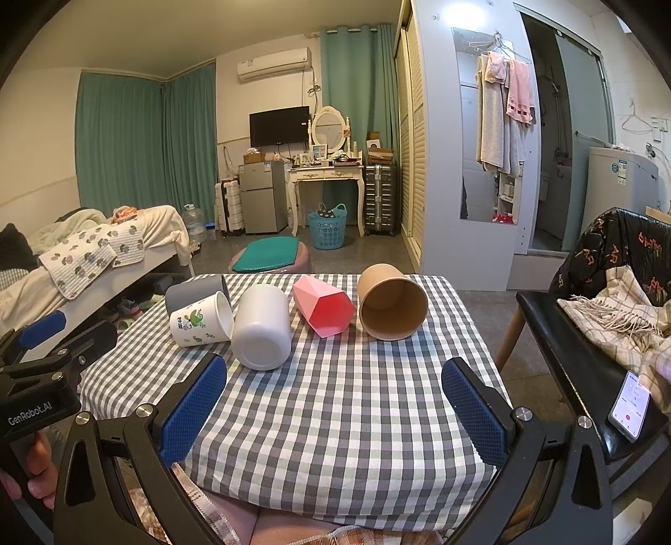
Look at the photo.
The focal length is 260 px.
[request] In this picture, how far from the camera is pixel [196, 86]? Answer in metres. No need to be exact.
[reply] 2.37 metres.
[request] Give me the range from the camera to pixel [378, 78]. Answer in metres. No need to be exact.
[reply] 2.12 metres.
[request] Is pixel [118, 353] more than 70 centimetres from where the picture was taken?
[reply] Nope.
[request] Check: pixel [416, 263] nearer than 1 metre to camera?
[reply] Nope.
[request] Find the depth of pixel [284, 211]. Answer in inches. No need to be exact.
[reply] 112 inches.
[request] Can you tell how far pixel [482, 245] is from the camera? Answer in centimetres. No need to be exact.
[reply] 131 centimetres.
